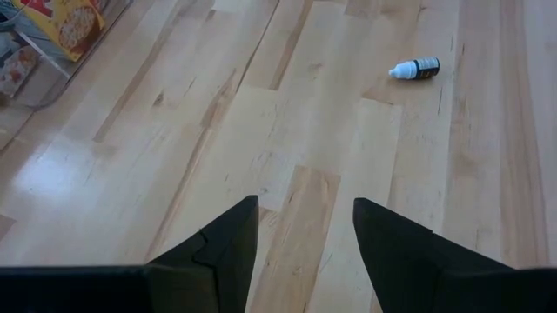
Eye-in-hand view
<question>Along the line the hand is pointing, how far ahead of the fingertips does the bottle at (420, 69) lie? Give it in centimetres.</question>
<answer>Approx. 20.3 cm</answer>
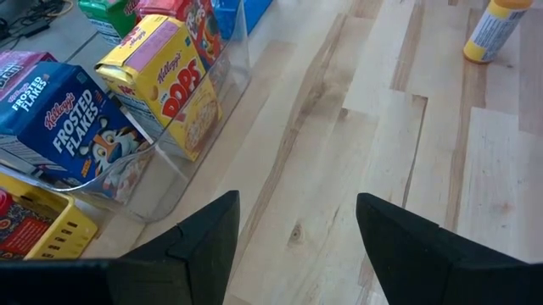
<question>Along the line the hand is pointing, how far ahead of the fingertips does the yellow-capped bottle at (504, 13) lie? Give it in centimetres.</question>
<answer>Approx. 21.8 cm</answer>
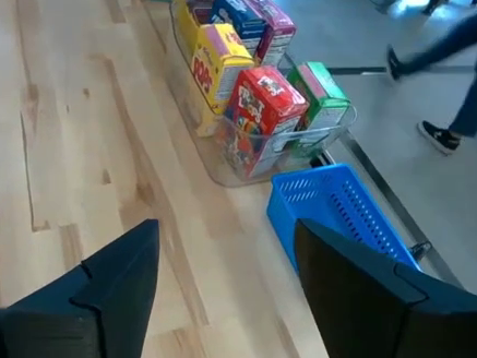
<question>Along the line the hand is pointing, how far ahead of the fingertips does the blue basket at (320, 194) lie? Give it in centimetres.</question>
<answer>Approx. 32.6 cm</answer>
